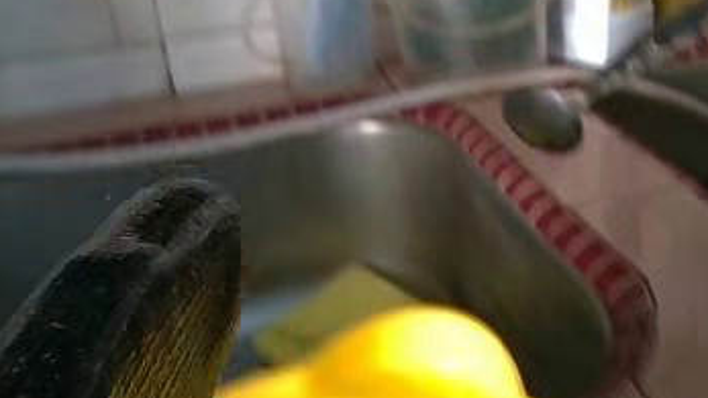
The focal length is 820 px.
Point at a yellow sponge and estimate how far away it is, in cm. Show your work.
Location: (358, 294)
Endpoints: (256, 346), (388, 282)
Span in the image = sqrt((388 - 256)^2 + (346 - 282)^2) = 147 px
True span ≈ 9.9 cm
Depth = focal length * true span / span in the image = 820 * 9.9 / 147 = 55.2 cm
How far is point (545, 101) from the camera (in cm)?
53.7
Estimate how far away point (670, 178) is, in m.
0.43
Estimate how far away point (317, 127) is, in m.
0.54
